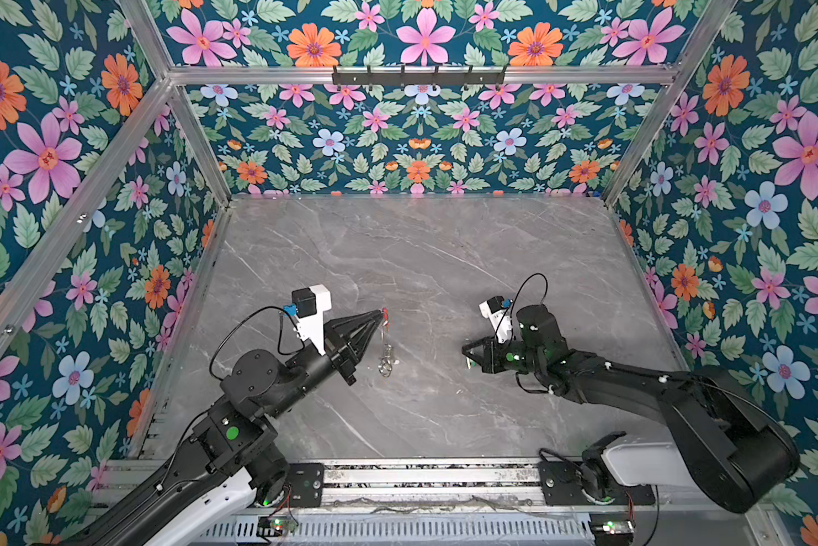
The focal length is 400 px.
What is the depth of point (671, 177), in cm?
100.5
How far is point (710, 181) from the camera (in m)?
0.886
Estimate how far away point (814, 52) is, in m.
0.661
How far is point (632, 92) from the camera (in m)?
1.002
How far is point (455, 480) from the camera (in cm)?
76.6
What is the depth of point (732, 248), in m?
0.834
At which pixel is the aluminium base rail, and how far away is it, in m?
(366, 503), 0.737 m
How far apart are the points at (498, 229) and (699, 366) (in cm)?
55.7
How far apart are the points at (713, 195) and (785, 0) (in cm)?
36.6
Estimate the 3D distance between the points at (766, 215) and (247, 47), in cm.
110.9
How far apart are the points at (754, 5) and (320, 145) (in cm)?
98.3
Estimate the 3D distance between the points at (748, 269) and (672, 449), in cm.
47.7
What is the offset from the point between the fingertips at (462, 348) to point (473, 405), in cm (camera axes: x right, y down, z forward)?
1.8, 11.2, -2.4
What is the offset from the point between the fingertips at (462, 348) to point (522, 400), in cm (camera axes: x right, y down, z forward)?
12.5, 10.4, -1.9
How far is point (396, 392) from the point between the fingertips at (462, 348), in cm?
17.2
